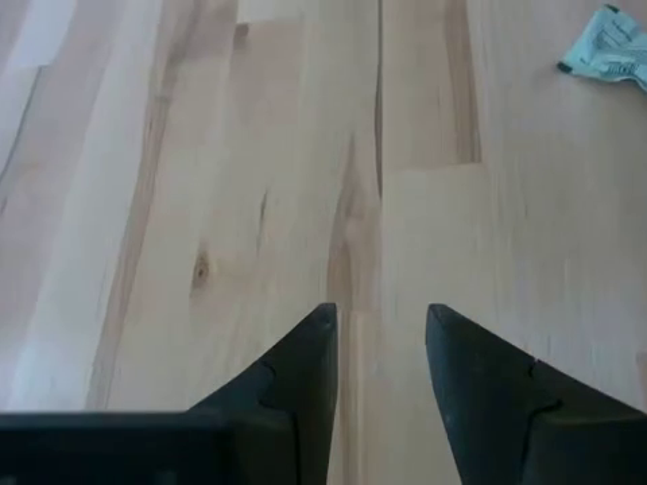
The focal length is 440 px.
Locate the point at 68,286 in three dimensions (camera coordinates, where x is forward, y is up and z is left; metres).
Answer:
(0.221, -0.022, 0.127)

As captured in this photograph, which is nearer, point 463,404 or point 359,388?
point 463,404

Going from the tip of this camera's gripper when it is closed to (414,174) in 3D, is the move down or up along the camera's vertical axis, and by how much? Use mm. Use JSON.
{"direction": "up", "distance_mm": 50}

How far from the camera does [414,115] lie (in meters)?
0.202

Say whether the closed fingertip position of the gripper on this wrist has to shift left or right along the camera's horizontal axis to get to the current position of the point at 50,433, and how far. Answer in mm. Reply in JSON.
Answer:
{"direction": "left", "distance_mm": 37}

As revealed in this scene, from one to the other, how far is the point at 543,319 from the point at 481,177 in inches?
2.49

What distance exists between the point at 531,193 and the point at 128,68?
0.243 meters

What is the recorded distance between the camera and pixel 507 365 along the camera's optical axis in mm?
71

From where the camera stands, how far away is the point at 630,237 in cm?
15.5

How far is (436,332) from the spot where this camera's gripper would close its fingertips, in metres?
0.018

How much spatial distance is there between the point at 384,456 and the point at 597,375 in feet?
0.256

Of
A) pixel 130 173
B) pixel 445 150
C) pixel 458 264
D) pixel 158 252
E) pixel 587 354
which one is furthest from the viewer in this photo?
pixel 130 173

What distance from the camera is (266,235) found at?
0.200 meters

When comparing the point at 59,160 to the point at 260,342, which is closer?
the point at 260,342

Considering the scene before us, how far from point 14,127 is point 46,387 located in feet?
0.570

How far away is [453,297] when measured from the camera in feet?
0.544

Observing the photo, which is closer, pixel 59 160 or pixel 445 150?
pixel 445 150

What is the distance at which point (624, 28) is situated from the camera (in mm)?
177

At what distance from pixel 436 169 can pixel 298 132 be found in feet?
0.233

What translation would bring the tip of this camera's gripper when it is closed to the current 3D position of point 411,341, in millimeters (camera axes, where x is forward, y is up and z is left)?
(55, -18, -18)

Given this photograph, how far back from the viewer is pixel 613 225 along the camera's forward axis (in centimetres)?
15.9

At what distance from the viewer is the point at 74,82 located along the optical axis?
0.282 meters

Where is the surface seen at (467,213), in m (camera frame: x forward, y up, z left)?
(0.177, 0.012, -0.059)

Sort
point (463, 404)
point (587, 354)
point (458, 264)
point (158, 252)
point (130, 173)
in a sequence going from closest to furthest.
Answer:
1. point (463, 404)
2. point (587, 354)
3. point (458, 264)
4. point (158, 252)
5. point (130, 173)

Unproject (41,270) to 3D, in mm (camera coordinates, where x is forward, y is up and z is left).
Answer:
(230, -14, 145)

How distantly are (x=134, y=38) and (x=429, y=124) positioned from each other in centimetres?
20.3

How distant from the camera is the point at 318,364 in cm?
7.4
